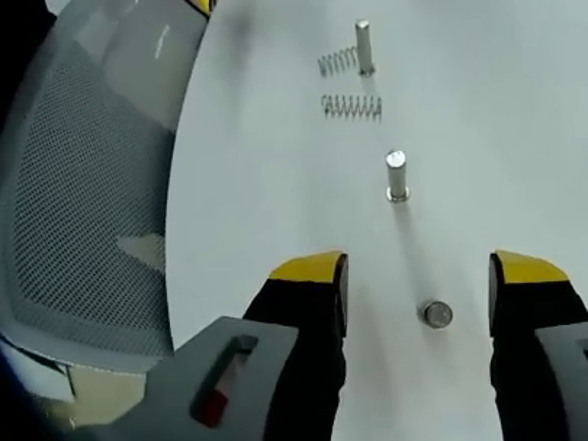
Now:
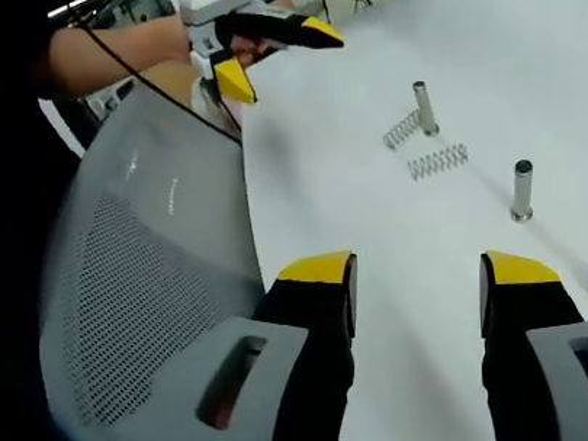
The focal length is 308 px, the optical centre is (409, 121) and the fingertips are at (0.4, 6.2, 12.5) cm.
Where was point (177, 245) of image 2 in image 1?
[125, 99]
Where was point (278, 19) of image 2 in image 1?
out of view
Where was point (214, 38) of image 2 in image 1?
out of view
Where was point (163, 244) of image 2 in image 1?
[112, 97]
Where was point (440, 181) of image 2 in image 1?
[345, 126]
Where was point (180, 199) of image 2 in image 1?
[139, 58]
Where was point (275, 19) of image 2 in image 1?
out of view
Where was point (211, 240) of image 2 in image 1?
[155, 100]
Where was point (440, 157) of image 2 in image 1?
[355, 103]
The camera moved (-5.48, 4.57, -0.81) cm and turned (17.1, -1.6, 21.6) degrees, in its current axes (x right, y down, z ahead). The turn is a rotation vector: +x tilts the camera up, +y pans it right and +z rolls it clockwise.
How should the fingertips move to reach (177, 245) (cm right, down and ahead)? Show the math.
Same point in image 1: (125, 99)
Lens distortion: too large to triangulate
Depth by eye ≈ 19.8 cm
Right of the camera ≈ -20.4 cm
Down from the camera ≈ 11.0 cm
From the fingertips = (right, down, depth) − fingertips = (-20.4, 11.0, 19.8) − (0.4, 6.2, 12.5) = (-20.8, 4.8, 7.3) cm
Is that point where the fingertips would close? no
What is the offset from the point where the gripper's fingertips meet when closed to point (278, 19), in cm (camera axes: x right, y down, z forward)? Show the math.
Same point in image 1: out of view, so can't triangulate
Depth by eye ≈ 28.1 cm
Right of the camera ≈ -13.4 cm
Down from the camera ≈ -10.4 cm
From the fingertips = (right, down, depth) − fingertips = (-13.4, -10.4, 28.1) − (0.4, 6.2, 12.5) = (-13.8, -16.6, 15.6) cm
Is that point where the fingertips would close? no
